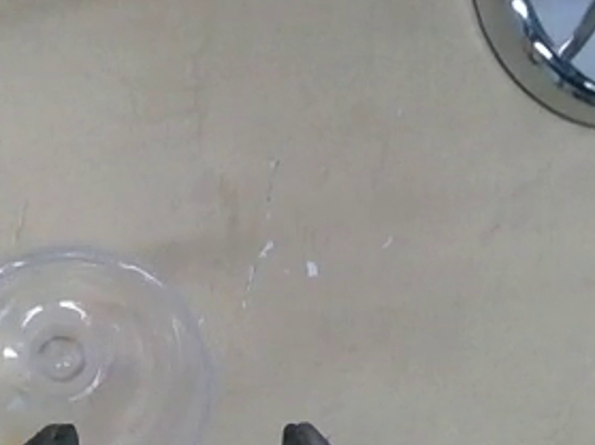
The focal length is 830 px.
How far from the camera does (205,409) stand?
345 mm

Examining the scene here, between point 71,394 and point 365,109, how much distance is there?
0.584 ft

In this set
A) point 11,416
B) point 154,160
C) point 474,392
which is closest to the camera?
point 11,416

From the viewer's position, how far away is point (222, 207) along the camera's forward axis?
0.355m

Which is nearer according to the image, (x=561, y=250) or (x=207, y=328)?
(x=207, y=328)

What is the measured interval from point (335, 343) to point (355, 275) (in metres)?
0.031

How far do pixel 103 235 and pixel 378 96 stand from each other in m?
0.137

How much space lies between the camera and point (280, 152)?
0.365 metres

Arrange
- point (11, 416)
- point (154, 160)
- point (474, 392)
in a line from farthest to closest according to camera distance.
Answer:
point (474, 392) → point (154, 160) → point (11, 416)

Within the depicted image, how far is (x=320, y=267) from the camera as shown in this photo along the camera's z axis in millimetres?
366

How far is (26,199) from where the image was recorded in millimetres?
331

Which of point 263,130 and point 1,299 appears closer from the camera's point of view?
point 1,299

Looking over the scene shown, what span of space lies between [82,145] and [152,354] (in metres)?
0.091

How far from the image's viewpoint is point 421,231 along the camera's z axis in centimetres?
38.1

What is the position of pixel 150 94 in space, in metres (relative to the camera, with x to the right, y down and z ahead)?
(-0.062, -0.053, 0.350)

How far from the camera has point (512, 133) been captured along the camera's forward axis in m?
0.399

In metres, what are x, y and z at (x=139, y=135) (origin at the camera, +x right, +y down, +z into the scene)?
(-0.066, -0.036, 0.347)

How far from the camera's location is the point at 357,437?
36.4cm

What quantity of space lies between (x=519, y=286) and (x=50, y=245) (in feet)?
0.700

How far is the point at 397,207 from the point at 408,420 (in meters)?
0.096

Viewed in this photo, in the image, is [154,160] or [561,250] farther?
[561,250]

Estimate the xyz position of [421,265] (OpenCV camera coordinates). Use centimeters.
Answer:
(5.5, 2.0, 38.0)

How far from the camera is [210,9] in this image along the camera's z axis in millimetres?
361
